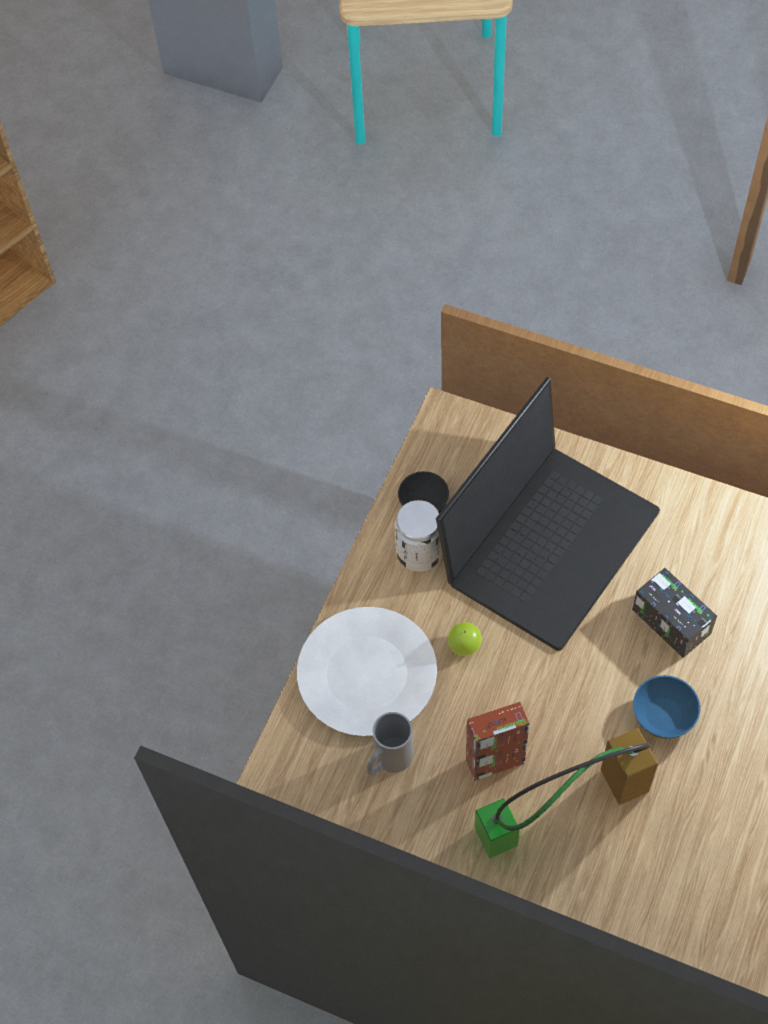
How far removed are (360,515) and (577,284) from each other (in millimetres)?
884

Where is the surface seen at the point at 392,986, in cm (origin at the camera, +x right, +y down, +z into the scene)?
(1.5, 83.1, 276.3)

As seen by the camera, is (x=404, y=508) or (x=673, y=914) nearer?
(x=673, y=914)

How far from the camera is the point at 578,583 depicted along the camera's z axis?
2867 millimetres

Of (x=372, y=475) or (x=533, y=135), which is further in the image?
(x=533, y=135)

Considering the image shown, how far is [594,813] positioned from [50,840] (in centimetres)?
133.8

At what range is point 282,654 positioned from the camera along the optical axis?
11.904ft

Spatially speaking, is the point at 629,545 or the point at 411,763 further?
the point at 629,545

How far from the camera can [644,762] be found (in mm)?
2561

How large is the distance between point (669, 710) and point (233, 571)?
4.345 ft

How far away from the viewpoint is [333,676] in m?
2.802

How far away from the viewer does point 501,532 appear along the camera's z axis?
292.5 centimetres

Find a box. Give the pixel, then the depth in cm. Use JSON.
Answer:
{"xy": [674, 612], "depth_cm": 276.1}

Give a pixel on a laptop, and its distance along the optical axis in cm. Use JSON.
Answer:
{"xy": [538, 529], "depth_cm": 292.5}

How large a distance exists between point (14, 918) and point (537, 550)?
4.591 ft

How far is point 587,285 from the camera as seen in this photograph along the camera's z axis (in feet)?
13.518

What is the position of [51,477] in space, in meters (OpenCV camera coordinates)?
(-0.819, -0.085, 3.887)

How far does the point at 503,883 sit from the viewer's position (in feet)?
8.568

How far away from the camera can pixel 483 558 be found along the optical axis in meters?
2.900
